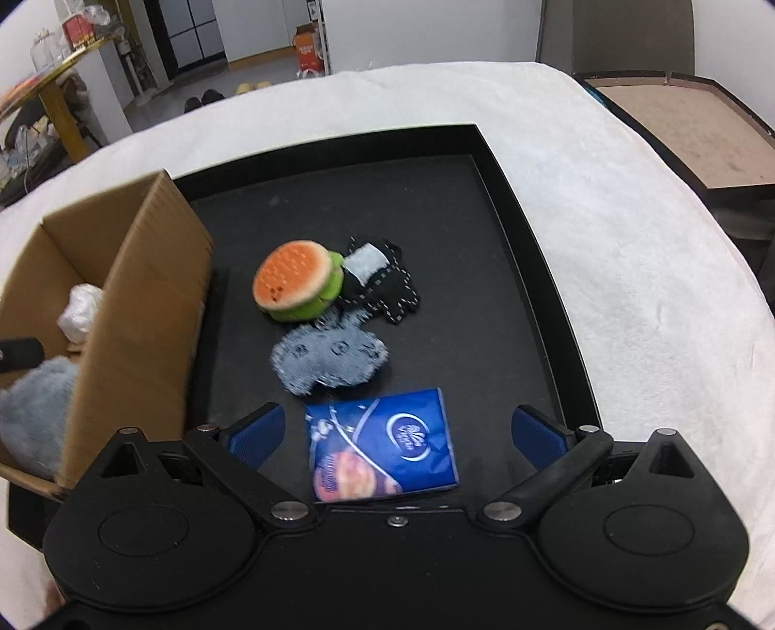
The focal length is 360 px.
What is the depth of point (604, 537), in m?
0.044
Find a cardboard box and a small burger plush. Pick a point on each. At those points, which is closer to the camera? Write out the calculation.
Cardboard box: at (308, 36), depth ~ 149.0 cm
Small burger plush: at (297, 283), depth ~ 20.3 cm
Compare the depths: 20.3 < 149.0
Answer: small burger plush
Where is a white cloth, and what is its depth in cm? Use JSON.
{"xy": [671, 318], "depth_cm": 21.0}
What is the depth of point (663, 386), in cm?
18.5
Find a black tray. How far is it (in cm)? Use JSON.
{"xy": [490, 335], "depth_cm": 21.7}
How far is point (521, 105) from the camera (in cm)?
39.2
